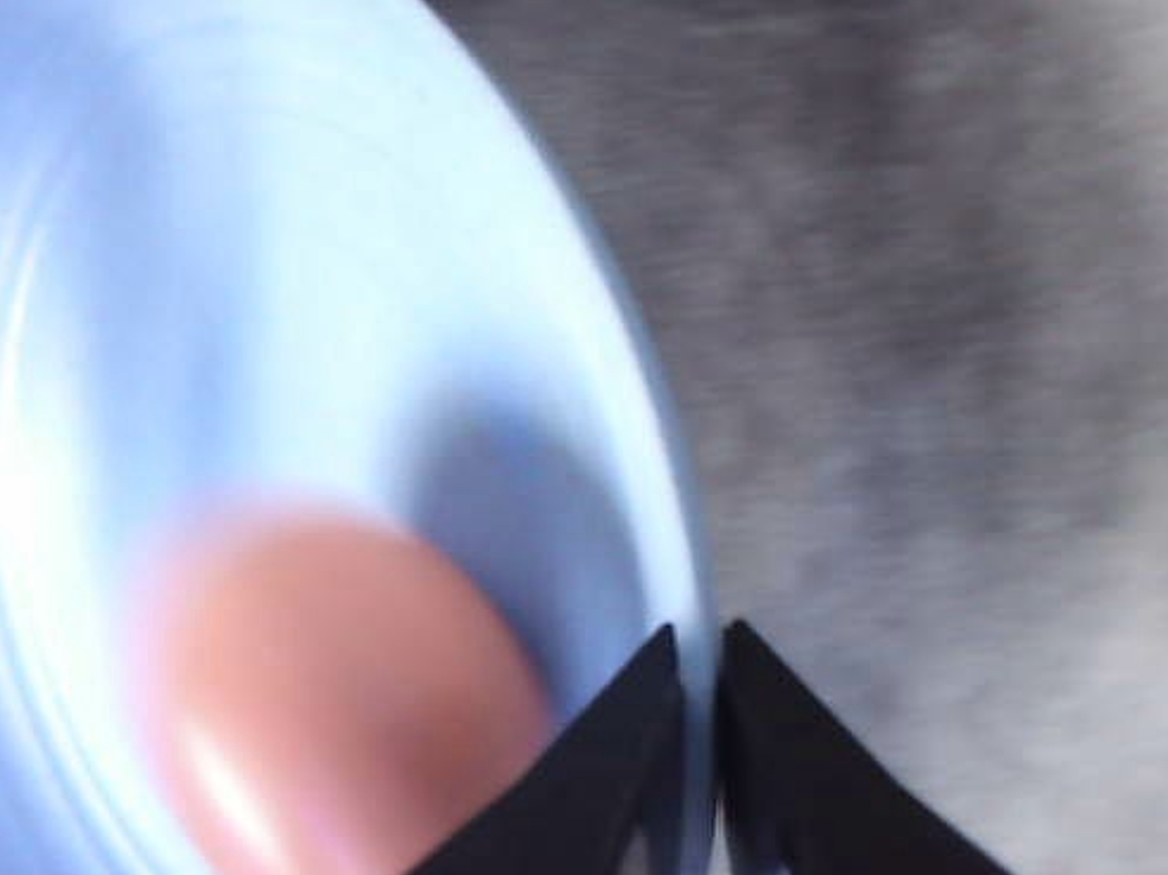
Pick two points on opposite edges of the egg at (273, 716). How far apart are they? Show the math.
Actual span ~ 5.1 cm
Edge pixels: (170, 800), (456, 567)
Span in pixels = sqrt((456 - 170)**2 + (800 - 567)**2) = 369 px
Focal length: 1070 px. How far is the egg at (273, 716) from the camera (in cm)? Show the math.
Depth = focal length * actual span / span in pixels = 1070 * 5.1 / 369 = 14.8 cm
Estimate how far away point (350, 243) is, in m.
0.157
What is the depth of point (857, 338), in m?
0.179
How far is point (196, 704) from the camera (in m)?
0.151
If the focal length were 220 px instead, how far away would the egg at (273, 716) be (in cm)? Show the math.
Depth = focal length * actual span / span in pixels = 220 * 5.1 / 369 = 3.0 cm
